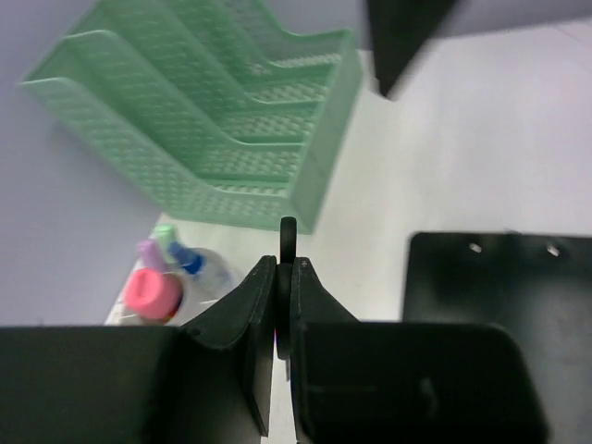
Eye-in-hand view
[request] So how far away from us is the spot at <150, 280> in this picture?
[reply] 336 millimetres.
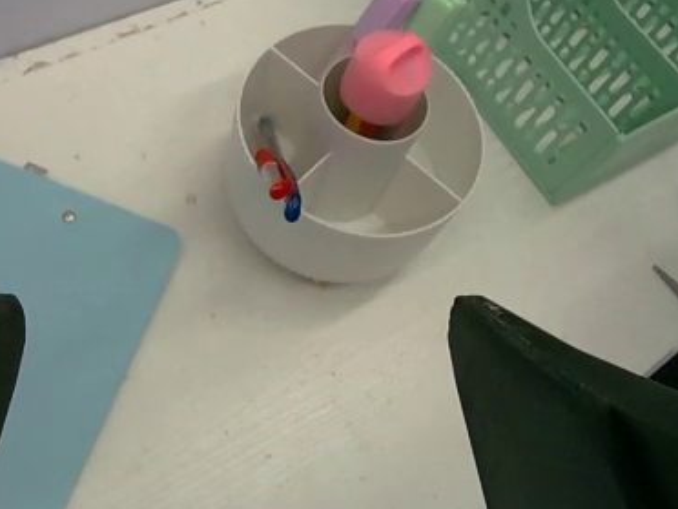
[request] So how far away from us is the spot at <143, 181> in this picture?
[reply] 467 millimetres.
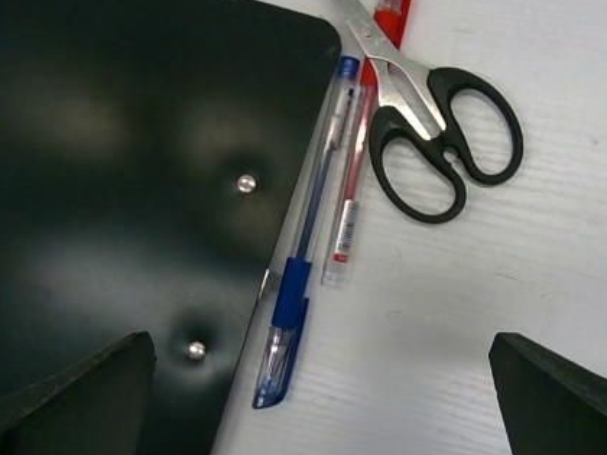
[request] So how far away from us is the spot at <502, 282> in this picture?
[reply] 223 millimetres.
